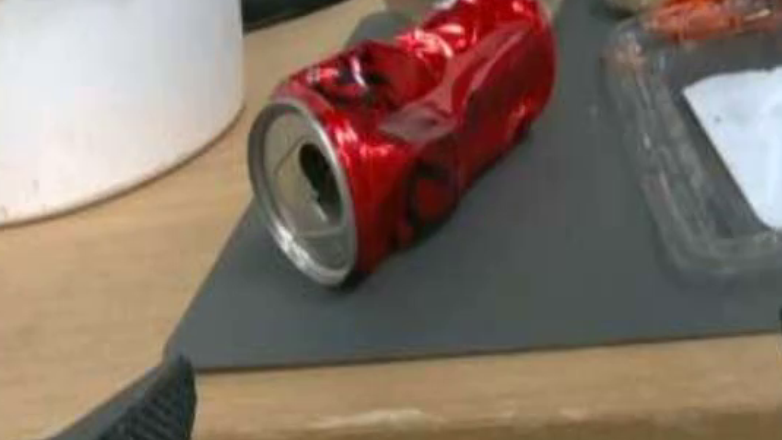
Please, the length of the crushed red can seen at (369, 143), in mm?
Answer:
141 mm.
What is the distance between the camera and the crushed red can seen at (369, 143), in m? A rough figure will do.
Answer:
0.24 m.
